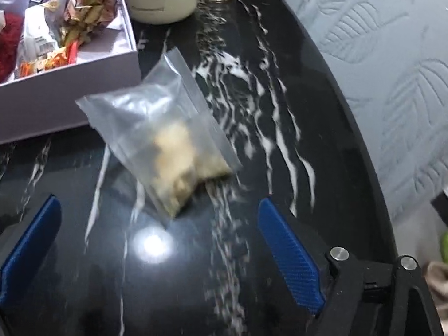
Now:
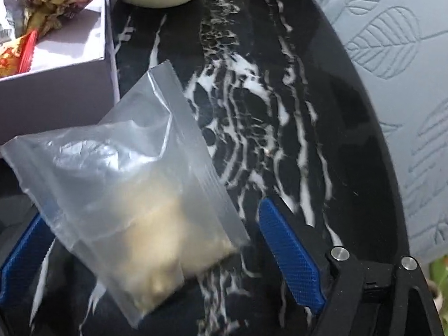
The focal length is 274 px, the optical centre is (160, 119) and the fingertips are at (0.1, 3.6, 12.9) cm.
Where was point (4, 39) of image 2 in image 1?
[49, 49]
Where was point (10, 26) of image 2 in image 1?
[53, 40]
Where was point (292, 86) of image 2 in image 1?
[266, 70]
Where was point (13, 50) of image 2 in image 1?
[63, 54]
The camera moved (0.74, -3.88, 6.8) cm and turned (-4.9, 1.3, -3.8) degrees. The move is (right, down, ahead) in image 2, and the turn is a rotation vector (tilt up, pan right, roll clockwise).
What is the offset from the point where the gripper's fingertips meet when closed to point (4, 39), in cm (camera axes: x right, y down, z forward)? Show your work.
Match in image 1: (49, 49)
Lens distortion: too large to triangulate
Estimated depth ≈ 18.2 cm
Right of the camera ≈ -12.1 cm
Down from the camera ≈ -6.2 cm
Offset = (right, down, depth) − fingertips = (-12.1, -6.2, 18.2) − (0.1, 3.6, 12.9) = (-12.2, -9.8, 5.3) cm
Between the fingers? no
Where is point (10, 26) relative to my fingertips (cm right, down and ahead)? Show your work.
Match in image 1: (53, 40)
Lens distortion: too large to triangulate
Estimated depth ≈ 18.2 cm
Right of the camera ≈ -11.7 cm
Down from the camera ≈ -7.2 cm
Offset = (right, down, depth) − fingertips = (-11.7, -7.2, 18.2) − (0.1, 3.6, 12.9) = (-11.8, -10.8, 5.3) cm
Between the fingers? no
